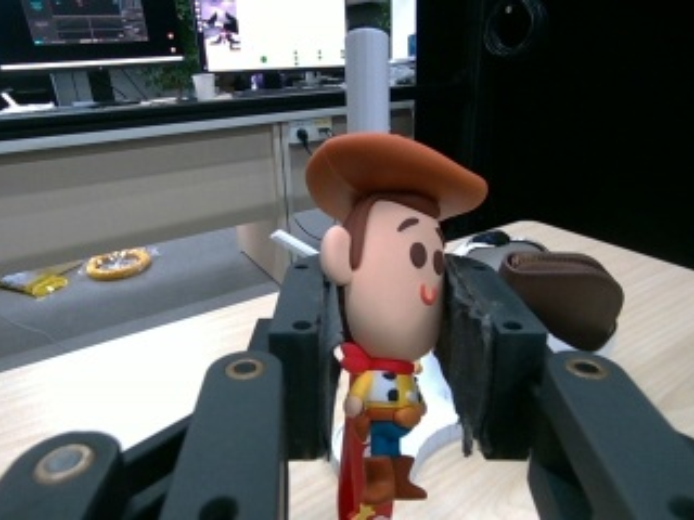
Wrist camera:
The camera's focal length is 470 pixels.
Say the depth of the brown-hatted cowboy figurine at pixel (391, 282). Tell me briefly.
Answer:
The camera is 0.09m from the brown-hatted cowboy figurine at pixel (391, 282).
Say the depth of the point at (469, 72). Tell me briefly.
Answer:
The camera is 1.41m from the point at (469, 72).
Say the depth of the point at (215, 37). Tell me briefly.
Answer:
The camera is 1.67m from the point at (215, 37).
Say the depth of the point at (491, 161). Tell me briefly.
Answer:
The camera is 1.47m from the point at (491, 161).
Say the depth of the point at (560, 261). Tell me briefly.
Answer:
The camera is 0.30m from the point at (560, 261).
